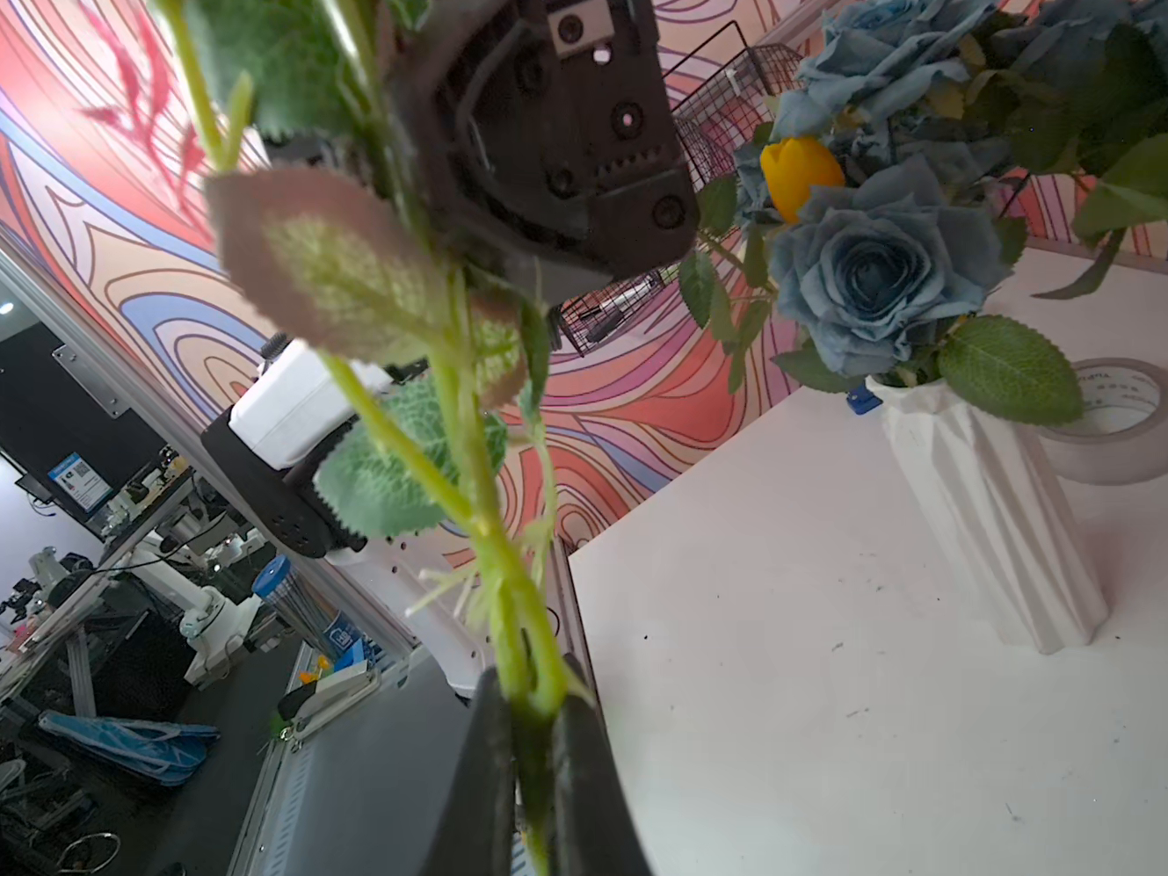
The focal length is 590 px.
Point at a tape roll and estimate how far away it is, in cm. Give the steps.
Position in the image: (1122, 417)
Edges: (1113, 358), (1119, 485)
Size in the image = √((1119 − 1113)² + (485 − 358)²) = 127 px
Physical size ≈ 10.8 cm
Depth = focal length × physical size / size in the image = 590 × 10.8 / 127 = 50.2 cm
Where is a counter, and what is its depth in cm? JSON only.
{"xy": [910, 745], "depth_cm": 43.8}
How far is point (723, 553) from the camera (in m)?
0.681
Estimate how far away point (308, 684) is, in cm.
89.0
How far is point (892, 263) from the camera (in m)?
0.263
